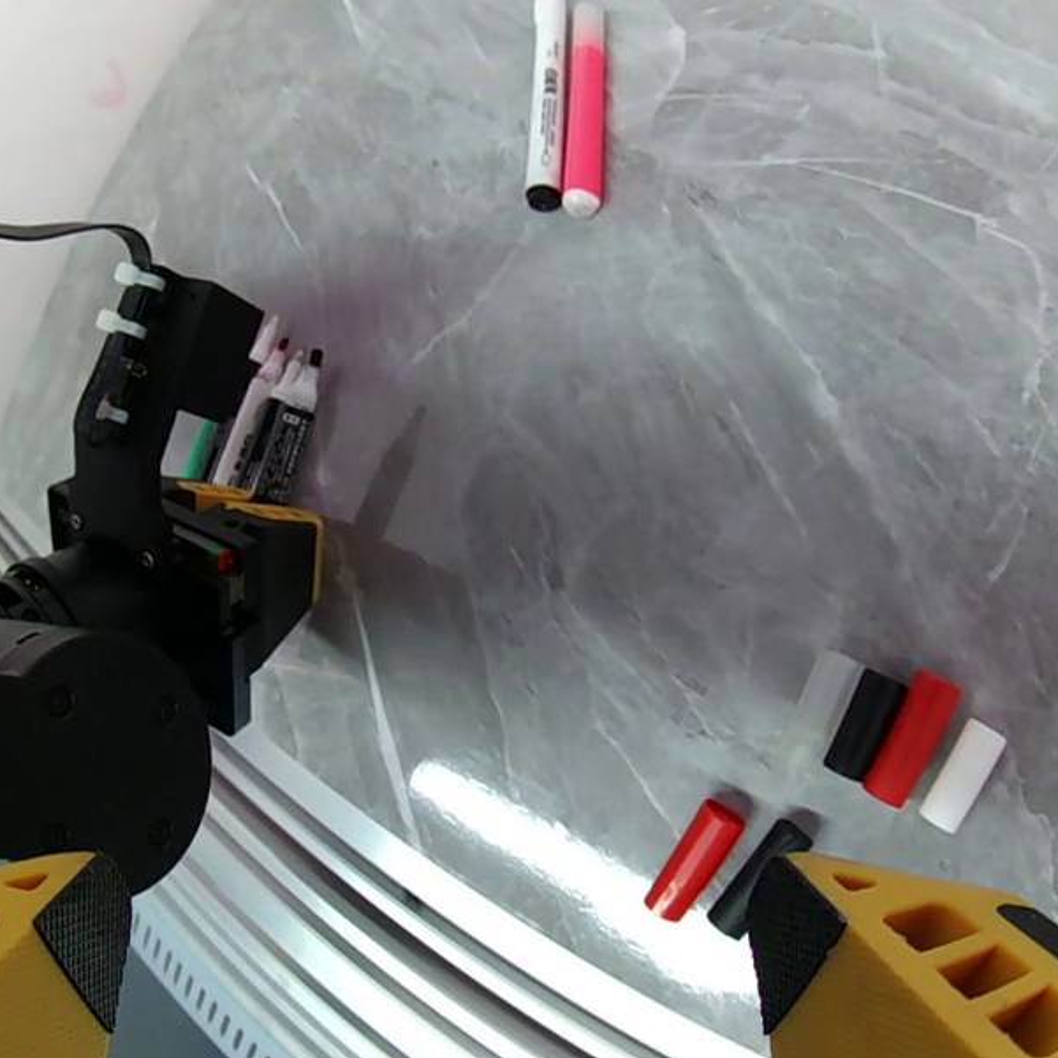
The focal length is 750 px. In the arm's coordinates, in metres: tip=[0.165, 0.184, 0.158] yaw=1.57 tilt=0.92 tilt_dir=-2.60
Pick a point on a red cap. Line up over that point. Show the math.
Red cap: pixel (715, 826)
Where the gripper would land: (707, 804)
Gap right in the image ≈ 0.004 m
Gap up in the image ≈ -0.007 m
Image right, in the arm's axes = (cos(yaw), sin(yaw)) = (cos(1.57), sin(1.57)) = (0.001, 1.000)
Image up, in the arm's axes = (-sin(yaw), cos(yaw)) = (-1.000, 0.001)
Move = gap right × image right + gap up × image up = 0.004 × (0.001, 1.000) + (-0.007) × (-1.000, 0.001) = (0.007, 0.004) m
New position = tip + move = (0.165, 0.184) + (0.007, 0.004) = (0.172, 0.188) m
Distance to move = √(0.007² + 0.004²) = 0.008 m
Lined up before moving (within 0.02 m)? 0.008 < 0.02, so yes
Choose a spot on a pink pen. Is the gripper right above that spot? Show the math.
Pink pen: pixel (583, 169)
Where the gripper would land: (707, 804)
Gap right in the image ≈ -0.019 m
Gap up in the image ≈ 0.239 m
Image right, in the arm's axes = (cos(yaw), sin(yaw)) = (cos(1.57), sin(1.57)) = (0.001, 1.000)
Image up, in the arm's axes = (-sin(yaw), cos(yaw)) = (-1.000, 0.001)
Move = gap right × image right + gap up × image up = -0.019 × (0.001, 1.000) + 0.239 × (-1.000, 0.001) = (-0.239, -0.019) m
New position = tip + move = (0.165, 0.184) + (-0.239, -0.019) = (-0.074, 0.165) m
Distance to move = √((-0.239)² + (-0.019)²) = 0.240 m
Lined up (within 0.02 m)? 0.240 ≥ 0.02, so no
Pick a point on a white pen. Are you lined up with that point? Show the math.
White pen: pixel (550, 139)
Where the gripper would land: (707, 804)
Gap right in the image ≈ -0.032 m
Gap up in the image ≈ 0.263 m
Image right, in the arm's axes = (cos(yaw), sin(yaw)) = (cos(1.57), sin(1.57)) = (0.001, 1.000)
Image up, in the arm's axes = (-sin(yaw), cos(yaw)) = (-1.000, 0.001)
Move = gap right × image right + gap up × image up = -0.032 × (0.001, 1.000) + 0.263 × (-1.000, 0.001) = (-0.263, -0.032) m
New position = tip + move = (0.165, 0.184) + (-0.263, -0.032) = (-0.098, 0.152) m
Distance to move = √((-0.263)² + (-0.032)²) = 0.265 m
Lined up (within 0.02 m)? 0.265 ≥ 0.02, so no
